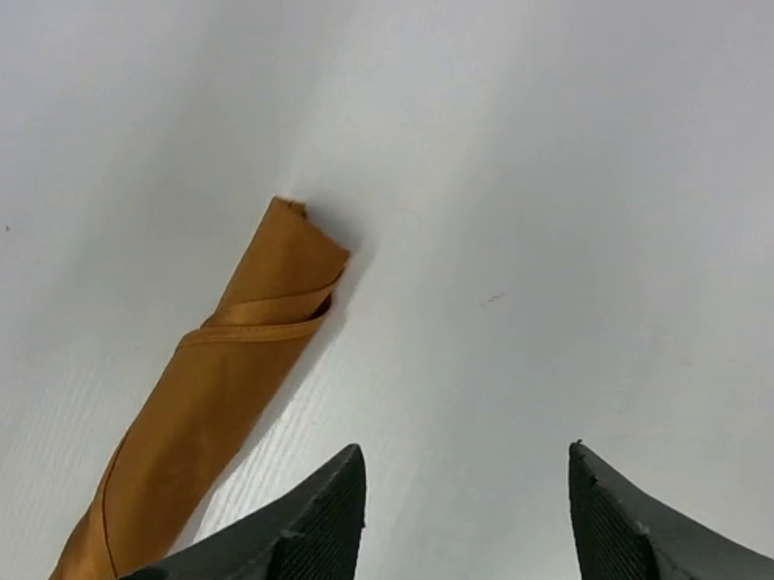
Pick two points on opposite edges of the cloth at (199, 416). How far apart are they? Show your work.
Actual size ≈ 5.1 cm
Edges: (154, 386), (241, 443)
Size in pixels = √((241 − 154)² + (443 − 386)²) = 104 px
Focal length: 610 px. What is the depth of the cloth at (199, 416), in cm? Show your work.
Depth = focal length × actual size / size in pixels = 610 × 5.1 / 104 = 29.9 cm
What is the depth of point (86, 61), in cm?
34.3
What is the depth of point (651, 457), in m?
0.321
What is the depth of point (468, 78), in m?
0.329
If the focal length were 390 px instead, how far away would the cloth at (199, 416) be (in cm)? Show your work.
Depth = focal length × actual size / size in pixels = 390 × 5.1 / 104 = 19.1 cm
